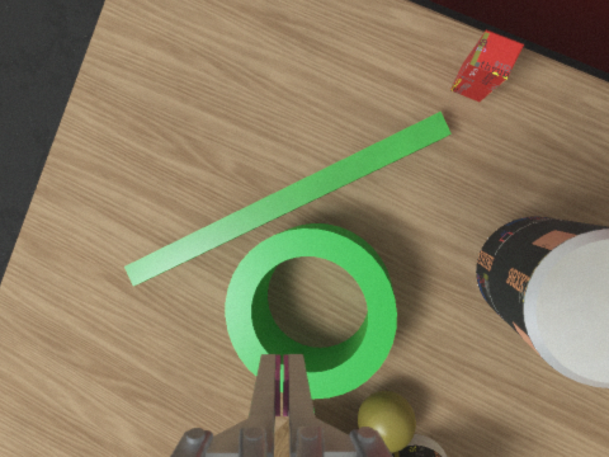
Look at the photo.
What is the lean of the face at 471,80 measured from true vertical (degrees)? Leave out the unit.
0

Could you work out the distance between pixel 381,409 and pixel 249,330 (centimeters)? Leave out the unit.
10.3

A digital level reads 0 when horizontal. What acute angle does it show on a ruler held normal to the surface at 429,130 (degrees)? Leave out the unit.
90

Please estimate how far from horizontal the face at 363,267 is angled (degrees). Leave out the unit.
0

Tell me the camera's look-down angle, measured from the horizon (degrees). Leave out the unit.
80

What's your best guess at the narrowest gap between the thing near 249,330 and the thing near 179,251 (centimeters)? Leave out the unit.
1.1

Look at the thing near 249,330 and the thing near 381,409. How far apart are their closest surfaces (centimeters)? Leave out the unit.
2.0

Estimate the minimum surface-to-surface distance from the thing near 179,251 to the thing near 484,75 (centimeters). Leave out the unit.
1.8

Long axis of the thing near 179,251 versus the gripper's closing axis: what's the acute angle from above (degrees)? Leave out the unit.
26

